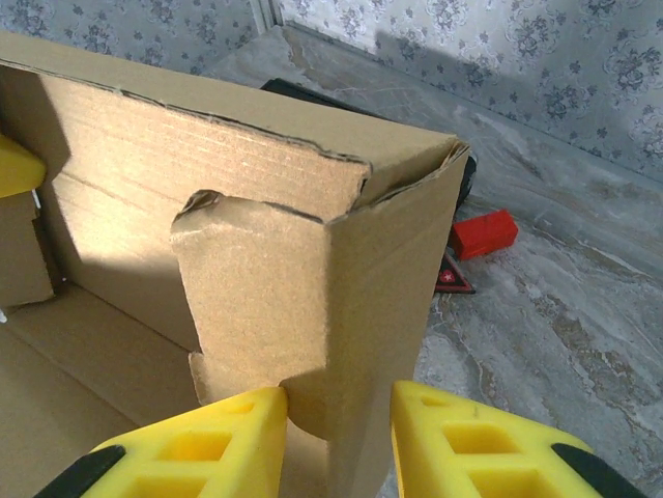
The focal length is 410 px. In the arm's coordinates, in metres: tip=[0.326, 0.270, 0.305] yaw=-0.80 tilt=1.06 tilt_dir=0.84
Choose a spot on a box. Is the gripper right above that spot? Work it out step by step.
Box: pixel (309, 238)
Spot straight below the gripper: (337, 402)
Offset right in the image: about 0.001 m
Offset up in the image: about 0.016 m
Image right, in the arm's axes = (cos(yaw), sin(yaw)) = (cos(-0.80), sin(-0.80)) = (0.697, -0.717)
Image up, in the arm's axes = (-sin(yaw), cos(yaw)) = (0.717, 0.697)
Move = offset right * image right + offset up * image up = 0.001 * (0.697, -0.717) + 0.016 * (0.717, 0.697) = (0.012, 0.010) m
New position = tip + move = (0.326, 0.270) + (0.012, 0.010) = (0.338, 0.280) m
Length of the move = sqrt(0.012^2 + 0.010^2) = 0.016 m
Lined up (within 0.02 m)? 0.016 < 0.02, so yes
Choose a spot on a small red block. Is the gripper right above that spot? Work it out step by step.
Small red block: pixel (480, 236)
Spot straight below the gripper: (337, 402)
Offset right in the image: about 0.122 m
Offset up in the image: about 0.223 m
Image right, in the arm's axes = (cos(yaw), sin(yaw)) = (cos(-0.80), sin(-0.80)) = (0.697, -0.717)
Image up, in the arm's axes = (-sin(yaw), cos(yaw)) = (0.717, 0.697)
Move = offset right * image right + offset up * image up = 0.122 * (0.697, -0.717) + 0.223 * (0.717, 0.697) = (0.245, 0.068) m
New position = tip + move = (0.326, 0.270) + (0.245, 0.068) = (0.571, 0.338) m
Length of the move = sqrt(0.245^2 + 0.068^2) = 0.254 m
Lined up (within 0.02 m)? 0.254 >= 0.02, so no
